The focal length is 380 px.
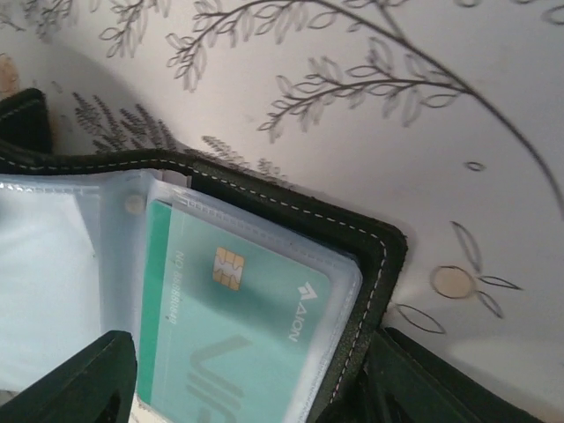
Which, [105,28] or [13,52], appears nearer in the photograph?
[105,28]

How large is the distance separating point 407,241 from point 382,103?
0.030m

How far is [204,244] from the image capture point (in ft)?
0.317

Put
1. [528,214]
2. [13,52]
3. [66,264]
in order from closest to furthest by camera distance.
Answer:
[528,214], [66,264], [13,52]

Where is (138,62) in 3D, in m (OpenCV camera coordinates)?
(-0.040, -0.042, 0.103)

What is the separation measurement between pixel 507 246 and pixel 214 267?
0.065 metres

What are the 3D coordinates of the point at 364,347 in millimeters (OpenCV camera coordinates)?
(20, 33, 92)

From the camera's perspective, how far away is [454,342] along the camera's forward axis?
89 millimetres

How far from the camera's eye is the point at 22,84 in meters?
0.130

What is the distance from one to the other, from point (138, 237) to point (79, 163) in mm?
25

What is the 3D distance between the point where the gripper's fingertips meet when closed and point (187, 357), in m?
0.030

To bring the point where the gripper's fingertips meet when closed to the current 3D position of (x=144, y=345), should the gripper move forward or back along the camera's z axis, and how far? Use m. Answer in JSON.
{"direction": "forward", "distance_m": 0.024}

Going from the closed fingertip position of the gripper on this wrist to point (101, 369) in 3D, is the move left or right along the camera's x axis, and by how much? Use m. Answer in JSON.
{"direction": "left", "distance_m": 0.030}

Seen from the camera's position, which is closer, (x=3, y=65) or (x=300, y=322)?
(x=300, y=322)

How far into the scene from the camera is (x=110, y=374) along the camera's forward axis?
3.09 inches

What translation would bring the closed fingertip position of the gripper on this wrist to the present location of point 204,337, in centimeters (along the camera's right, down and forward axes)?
(-1.6, 0.2, 1.2)

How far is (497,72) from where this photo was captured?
7.0cm

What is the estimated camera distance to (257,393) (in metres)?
0.106

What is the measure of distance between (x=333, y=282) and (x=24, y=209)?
7.9 centimetres

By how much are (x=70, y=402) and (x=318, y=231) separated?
6.0 cm

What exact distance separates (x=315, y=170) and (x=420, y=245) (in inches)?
1.13

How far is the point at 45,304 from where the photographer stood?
0.353 ft

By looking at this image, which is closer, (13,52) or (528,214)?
(528,214)

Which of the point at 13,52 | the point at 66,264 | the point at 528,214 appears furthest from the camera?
the point at 13,52

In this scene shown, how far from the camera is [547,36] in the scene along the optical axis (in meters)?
0.065

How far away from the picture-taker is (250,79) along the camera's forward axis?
9.0 centimetres

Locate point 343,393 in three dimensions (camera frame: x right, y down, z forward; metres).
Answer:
(0.016, 0.047, 0.098)
